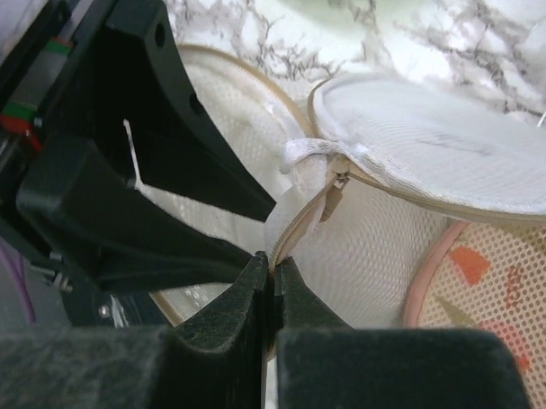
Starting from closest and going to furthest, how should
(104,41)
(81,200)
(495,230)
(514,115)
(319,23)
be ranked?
(81,200), (104,41), (495,230), (514,115), (319,23)

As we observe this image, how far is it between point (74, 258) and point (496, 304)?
199mm

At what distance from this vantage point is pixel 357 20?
1.087 feet

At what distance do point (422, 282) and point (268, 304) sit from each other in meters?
0.149

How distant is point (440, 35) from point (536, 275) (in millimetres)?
195

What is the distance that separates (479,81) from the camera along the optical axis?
10.61 inches

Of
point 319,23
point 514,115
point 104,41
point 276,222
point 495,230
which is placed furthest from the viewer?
point 319,23

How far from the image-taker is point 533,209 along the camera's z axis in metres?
0.161

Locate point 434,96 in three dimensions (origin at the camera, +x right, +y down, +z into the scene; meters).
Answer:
(0.112, -0.075, 0.267)

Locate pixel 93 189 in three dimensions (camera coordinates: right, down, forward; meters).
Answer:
(-0.047, -0.004, 0.105)

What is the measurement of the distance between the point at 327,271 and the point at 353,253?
0.055 feet

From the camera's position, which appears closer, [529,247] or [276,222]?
[276,222]

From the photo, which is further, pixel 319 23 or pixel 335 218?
pixel 319 23

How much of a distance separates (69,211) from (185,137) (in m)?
0.068

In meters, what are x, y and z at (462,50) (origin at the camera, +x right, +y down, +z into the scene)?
(0.140, -0.113, 0.281)

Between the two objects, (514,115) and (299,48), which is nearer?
(514,115)

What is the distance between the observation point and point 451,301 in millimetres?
207

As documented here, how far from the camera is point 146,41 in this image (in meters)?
0.120

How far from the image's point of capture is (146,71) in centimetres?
13.0

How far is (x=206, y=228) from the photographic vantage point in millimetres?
256

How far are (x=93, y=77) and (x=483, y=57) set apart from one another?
0.263 meters

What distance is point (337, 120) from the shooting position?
19.3 cm

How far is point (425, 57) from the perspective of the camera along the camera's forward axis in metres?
0.294
